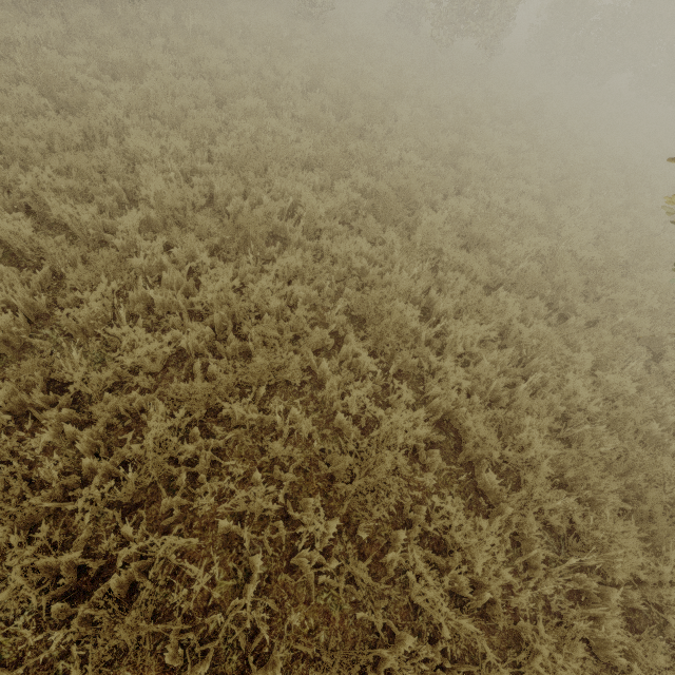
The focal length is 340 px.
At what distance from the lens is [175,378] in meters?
3.75

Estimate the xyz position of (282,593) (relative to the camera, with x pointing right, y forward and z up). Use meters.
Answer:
(-0.49, 2.96, -2.25)

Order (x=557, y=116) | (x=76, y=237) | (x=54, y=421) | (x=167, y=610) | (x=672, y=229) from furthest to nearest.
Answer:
(x=557, y=116) → (x=672, y=229) → (x=76, y=237) → (x=54, y=421) → (x=167, y=610)

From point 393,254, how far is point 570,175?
791 centimetres

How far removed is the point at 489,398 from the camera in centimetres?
463

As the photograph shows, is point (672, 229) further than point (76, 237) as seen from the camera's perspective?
Yes

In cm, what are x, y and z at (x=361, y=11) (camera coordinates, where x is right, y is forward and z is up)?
(119, 1697, 1641)

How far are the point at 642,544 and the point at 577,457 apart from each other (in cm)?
90

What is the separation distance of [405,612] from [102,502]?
2897 millimetres

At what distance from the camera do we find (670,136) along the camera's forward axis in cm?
1581

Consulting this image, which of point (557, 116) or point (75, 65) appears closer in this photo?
point (75, 65)

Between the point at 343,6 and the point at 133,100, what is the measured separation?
15.7m

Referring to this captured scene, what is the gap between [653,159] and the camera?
1323 centimetres

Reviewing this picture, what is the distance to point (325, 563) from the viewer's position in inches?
118

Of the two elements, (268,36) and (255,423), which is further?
(268,36)

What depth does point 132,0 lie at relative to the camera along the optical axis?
29.4 ft

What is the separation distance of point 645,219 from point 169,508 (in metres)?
12.0

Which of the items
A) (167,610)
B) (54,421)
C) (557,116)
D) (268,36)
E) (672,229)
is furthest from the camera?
(557,116)

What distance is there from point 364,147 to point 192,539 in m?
7.97

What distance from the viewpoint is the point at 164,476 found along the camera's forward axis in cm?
329

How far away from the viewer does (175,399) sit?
3.52 m

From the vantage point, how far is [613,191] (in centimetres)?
987

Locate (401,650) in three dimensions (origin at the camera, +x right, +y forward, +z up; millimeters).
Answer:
(525, 2775, -2572)
